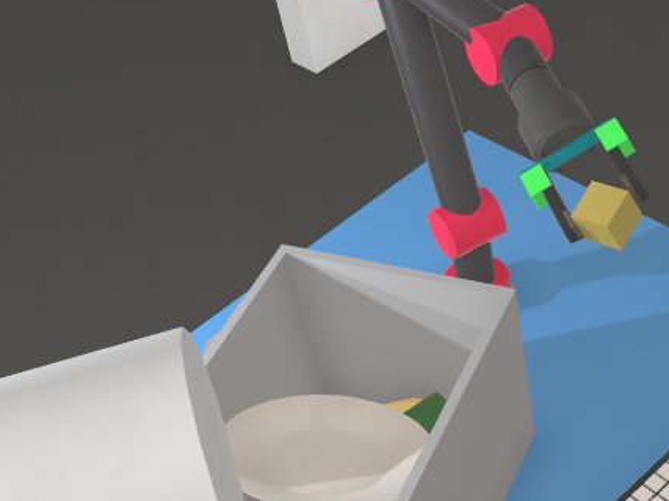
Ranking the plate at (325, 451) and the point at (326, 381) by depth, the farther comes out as the point at (326, 381).
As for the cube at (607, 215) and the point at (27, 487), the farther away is the cube at (607, 215).
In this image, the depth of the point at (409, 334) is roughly 127 cm.
